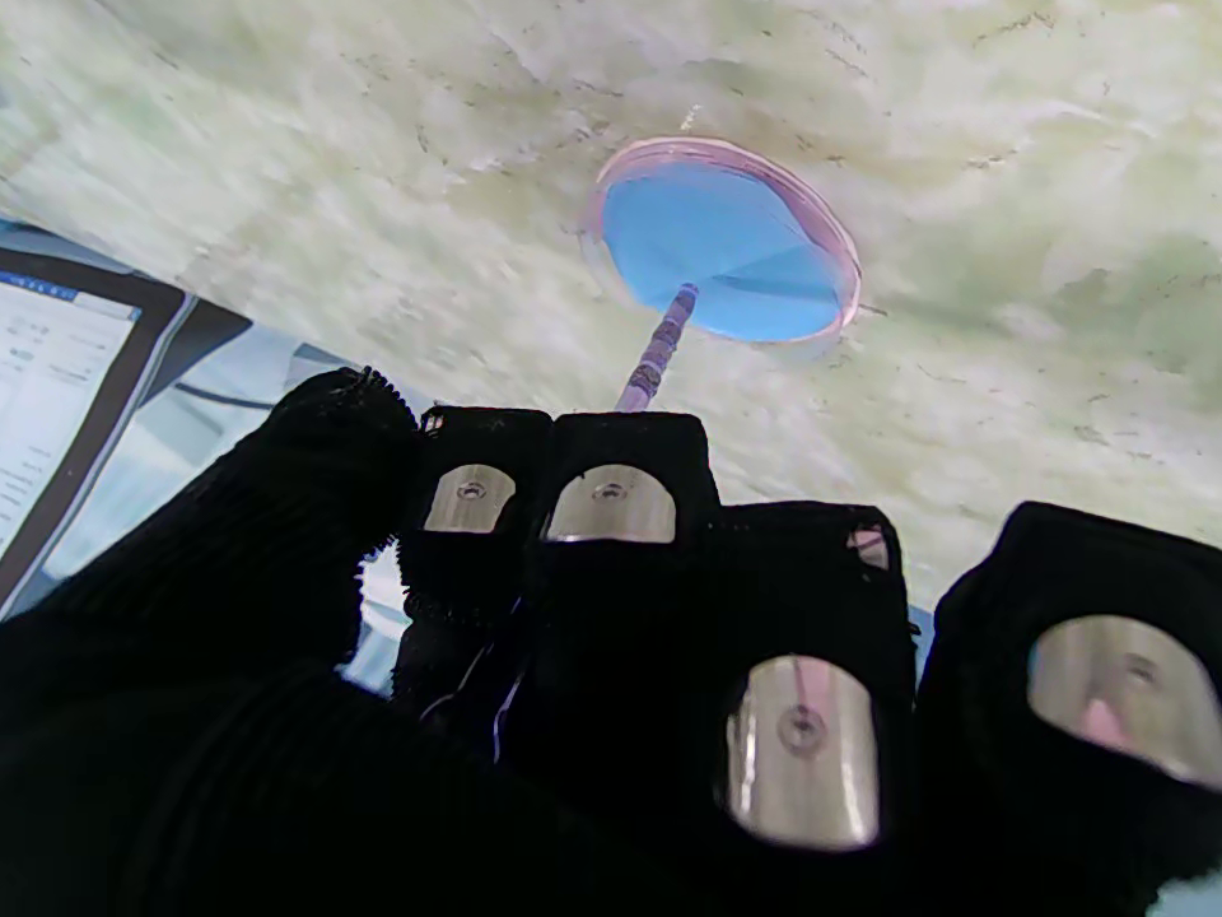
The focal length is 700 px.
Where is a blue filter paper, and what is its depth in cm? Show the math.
Location: (719, 260)
Edges: (602, 215), (836, 285)
Size in the image = √((836 − 602)² + (285 − 215)²) = 244 px
Real size ≈ 7.8 cm
Depth = focal length × real size / size in the image = 700 × 7.8 / 244 = 22.4 cm
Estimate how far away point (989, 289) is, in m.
0.18
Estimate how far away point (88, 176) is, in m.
0.43
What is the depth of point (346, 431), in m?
0.10
